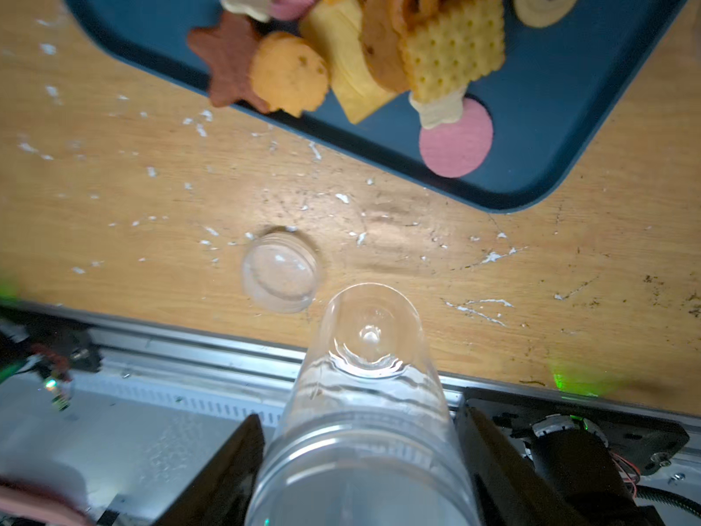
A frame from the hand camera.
Is the camera more than 40 centimetres away from the cookies at (342, 59)? True or false? -> false
What depth does the camera see the spot at (99, 30) at (cm)? -> 18.3
How far do you reckon the spot at (55, 256) is from the cookies at (342, 59) (cm)? -> 32.4
